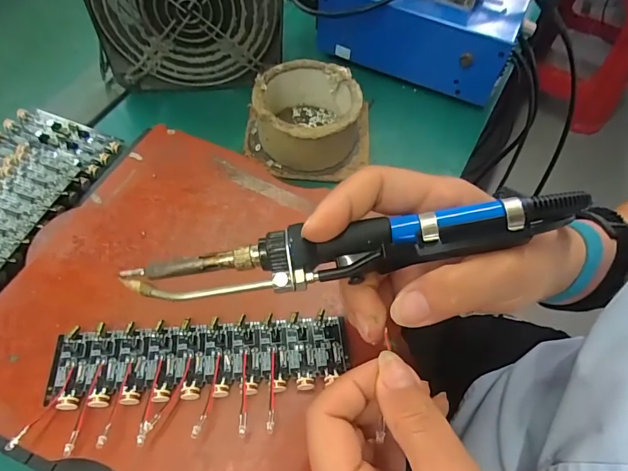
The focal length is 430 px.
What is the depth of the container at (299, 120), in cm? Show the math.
Endpoints: (246, 126), (368, 126)
Real size ≈ 10.4 cm
Apparent size = 368 − 246 = 122 px
Distance from the camera = focal length × real size ÷ apparent size = 430 × 10.4 ÷ 122 = 36.7 cm
